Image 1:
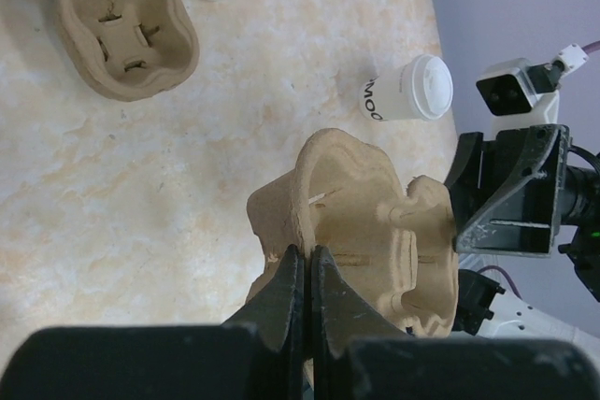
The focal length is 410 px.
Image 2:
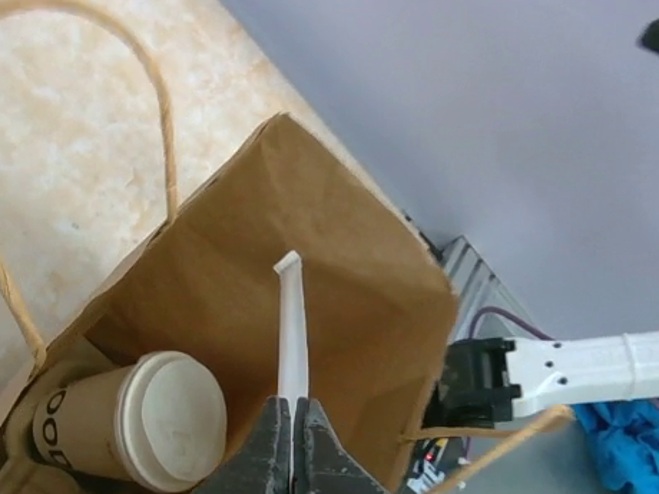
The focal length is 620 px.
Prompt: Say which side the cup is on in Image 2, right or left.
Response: left

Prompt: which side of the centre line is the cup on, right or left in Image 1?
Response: right

